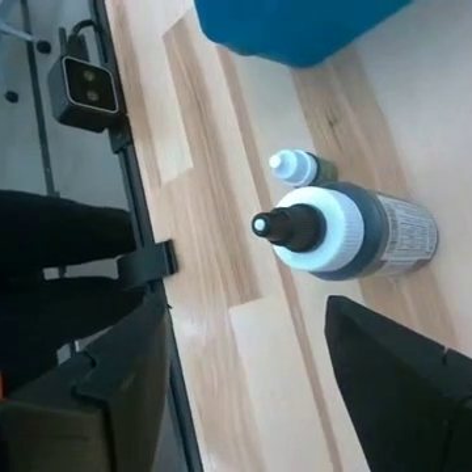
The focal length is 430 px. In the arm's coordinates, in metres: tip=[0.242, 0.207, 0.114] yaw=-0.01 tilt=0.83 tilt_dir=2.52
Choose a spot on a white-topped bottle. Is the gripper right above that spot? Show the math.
White-topped bottle: at (302, 169)
Spot straight below the gripper: (410, 293)
Offset right in the picture: about -0.037 m
Offset up in the picture: about 0.060 m
Picture right, in the arm's axes = (cos(yaw), sin(yaw)) = (cos(-0.01), sin(-0.01)) = (1.000, -0.010)
Picture up, in the arm's axes = (-sin(yaw), cos(yaw)) = (0.010, 1.000)
Move = offset right * picture right + offset up * picture up = -0.037 * (1.000, -0.010) + 0.060 * (0.010, 1.000) = (-0.036, 0.060) m
Target = tip + move = (0.242, 0.207) + (-0.036, 0.060) = (0.206, 0.267) m
Distance to move = sqrt((-0.036)^2 + 0.060^2) = 0.070 m
Lined up (within 0.02 m)? 0.070 >= 0.02, so no
